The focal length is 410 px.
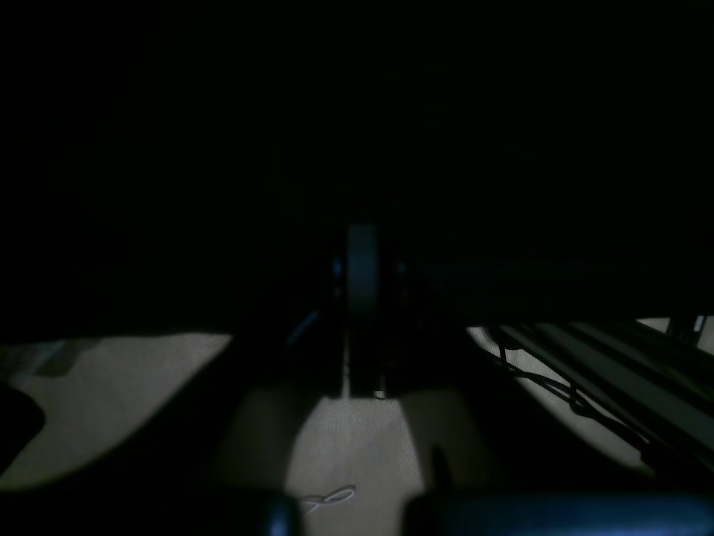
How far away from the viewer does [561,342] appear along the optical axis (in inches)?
14.80

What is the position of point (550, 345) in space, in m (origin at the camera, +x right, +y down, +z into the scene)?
(0.186, 0.075, 0.387)

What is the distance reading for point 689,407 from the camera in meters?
0.275

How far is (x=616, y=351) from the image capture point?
32.6cm

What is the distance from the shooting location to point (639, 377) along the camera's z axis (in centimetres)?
30.7

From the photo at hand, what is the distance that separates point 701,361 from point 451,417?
0.323 m

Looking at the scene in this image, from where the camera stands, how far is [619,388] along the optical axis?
12.68 inches

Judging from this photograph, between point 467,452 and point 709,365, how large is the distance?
32.4cm

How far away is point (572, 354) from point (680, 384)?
9.1 centimetres

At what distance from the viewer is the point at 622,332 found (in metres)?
0.332

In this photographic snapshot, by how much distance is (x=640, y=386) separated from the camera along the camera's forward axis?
306 mm

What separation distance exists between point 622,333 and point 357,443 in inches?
33.61

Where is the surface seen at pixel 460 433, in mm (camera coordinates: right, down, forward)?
(16, 26, 63)

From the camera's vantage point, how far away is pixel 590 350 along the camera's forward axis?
348 millimetres

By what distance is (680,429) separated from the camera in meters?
0.280

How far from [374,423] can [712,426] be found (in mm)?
863

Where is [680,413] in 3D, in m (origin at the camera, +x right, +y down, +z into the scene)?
(0.228, 0.102, 0.280)
